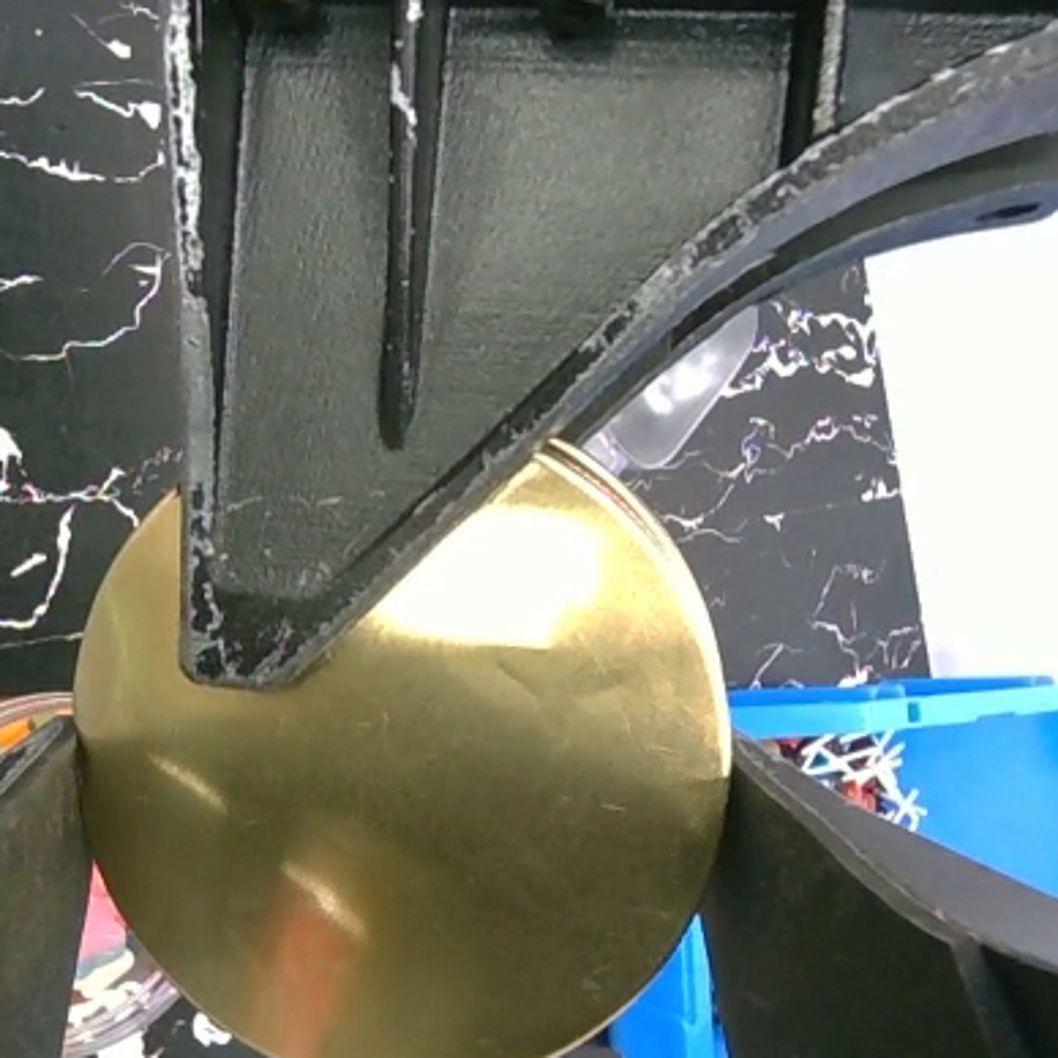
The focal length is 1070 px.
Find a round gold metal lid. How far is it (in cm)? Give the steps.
Position in the image: (413, 865)
Endpoints: (89, 821), (730, 738)
Apparent size = sqrt((730 - 89)^2 + (821 - 738)^2) = 646 px
Real size: about 7.9 cm
Depth = focal length * real size / apparent size = 1070 * 7.9 / 646 = 13.1 cm
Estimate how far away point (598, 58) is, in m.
0.10
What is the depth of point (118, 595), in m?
0.13
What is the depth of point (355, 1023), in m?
0.13
